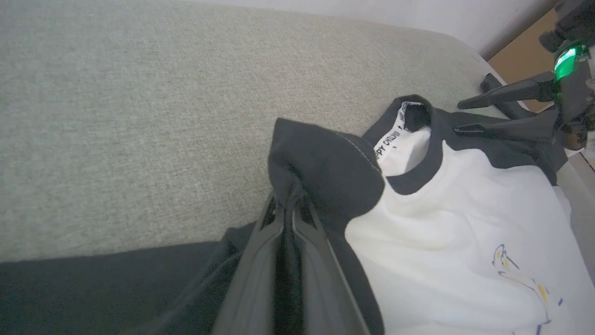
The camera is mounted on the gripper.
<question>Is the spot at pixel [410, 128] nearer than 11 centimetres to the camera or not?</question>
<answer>Nope</answer>
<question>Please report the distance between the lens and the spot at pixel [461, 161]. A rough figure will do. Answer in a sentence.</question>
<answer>The spot at pixel [461, 161] appears at a camera distance of 20 centimetres.</answer>
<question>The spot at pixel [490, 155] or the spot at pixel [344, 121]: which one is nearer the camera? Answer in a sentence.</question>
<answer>Between the spot at pixel [490, 155] and the spot at pixel [344, 121], the one that comes first in depth is the spot at pixel [344, 121].</answer>
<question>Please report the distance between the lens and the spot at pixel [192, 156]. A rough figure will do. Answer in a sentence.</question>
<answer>The scene depth at the spot at pixel [192, 156] is 13 centimetres.</answer>
